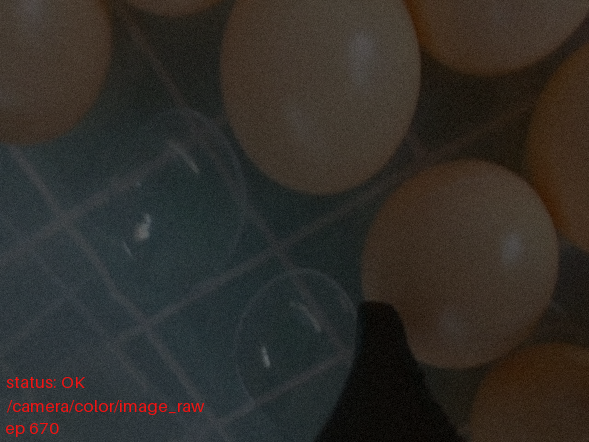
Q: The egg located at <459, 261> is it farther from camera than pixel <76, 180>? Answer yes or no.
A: no
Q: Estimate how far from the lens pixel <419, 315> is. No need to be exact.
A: 5 inches
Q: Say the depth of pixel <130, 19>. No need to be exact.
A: 6 inches
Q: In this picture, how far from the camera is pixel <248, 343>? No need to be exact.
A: 7 inches
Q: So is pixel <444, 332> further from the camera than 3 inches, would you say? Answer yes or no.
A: yes
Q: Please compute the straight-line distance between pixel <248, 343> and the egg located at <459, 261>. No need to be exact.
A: 3 inches
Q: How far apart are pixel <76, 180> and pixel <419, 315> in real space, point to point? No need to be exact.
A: 4 inches
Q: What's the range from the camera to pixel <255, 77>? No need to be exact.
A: 4 inches
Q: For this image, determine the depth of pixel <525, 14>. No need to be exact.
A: 4 inches
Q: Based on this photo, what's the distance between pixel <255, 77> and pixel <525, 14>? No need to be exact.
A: 2 inches
